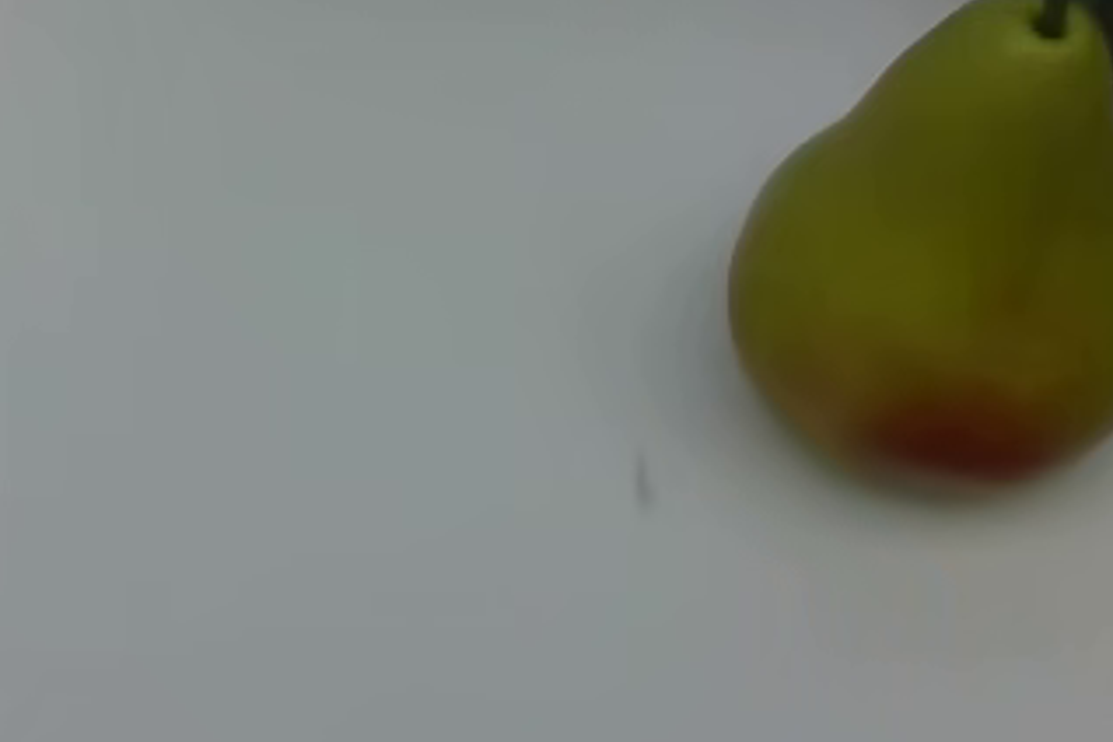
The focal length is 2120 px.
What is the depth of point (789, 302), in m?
0.348
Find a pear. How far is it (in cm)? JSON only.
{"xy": [957, 292], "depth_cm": 32.9}
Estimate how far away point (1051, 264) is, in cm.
32.6
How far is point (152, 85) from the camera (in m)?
0.433
